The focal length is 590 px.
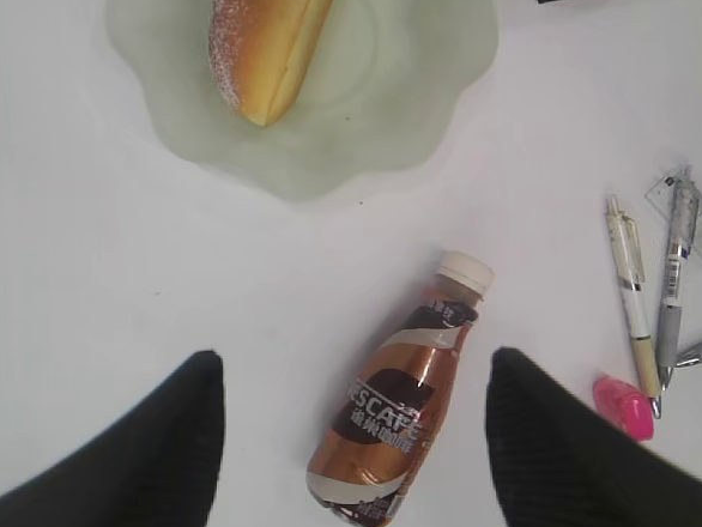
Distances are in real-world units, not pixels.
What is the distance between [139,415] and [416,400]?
0.256m

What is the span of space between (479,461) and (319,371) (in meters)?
0.120

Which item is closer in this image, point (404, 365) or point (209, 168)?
point (404, 365)

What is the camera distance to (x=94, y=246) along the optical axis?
369 millimetres

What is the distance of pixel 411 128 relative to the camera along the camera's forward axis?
13.76 inches

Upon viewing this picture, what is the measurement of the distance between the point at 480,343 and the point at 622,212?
0.415 ft

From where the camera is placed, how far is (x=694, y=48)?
40.0 cm

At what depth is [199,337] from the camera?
0.375m

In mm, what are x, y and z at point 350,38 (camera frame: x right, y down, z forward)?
(0, -145, 376)

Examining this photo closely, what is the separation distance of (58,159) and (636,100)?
37.9 centimetres

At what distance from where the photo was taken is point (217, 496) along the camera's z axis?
1.243 ft

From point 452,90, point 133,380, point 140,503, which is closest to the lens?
point 140,503

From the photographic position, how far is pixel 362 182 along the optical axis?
1.253 feet

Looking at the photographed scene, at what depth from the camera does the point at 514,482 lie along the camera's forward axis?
10.6 centimetres

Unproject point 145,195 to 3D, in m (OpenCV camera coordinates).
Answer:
(-0.130, -0.043, 0.371)

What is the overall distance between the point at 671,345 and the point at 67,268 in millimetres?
390

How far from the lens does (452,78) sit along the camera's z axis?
0.343 m

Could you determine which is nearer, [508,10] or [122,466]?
[122,466]

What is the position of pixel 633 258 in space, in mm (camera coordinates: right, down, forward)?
(184, -4, 390)

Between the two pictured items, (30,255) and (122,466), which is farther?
(30,255)

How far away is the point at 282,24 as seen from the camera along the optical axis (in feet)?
1.047

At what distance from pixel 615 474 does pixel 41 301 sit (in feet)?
1.204

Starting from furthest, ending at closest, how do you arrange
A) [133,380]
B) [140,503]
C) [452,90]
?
[133,380] > [452,90] > [140,503]
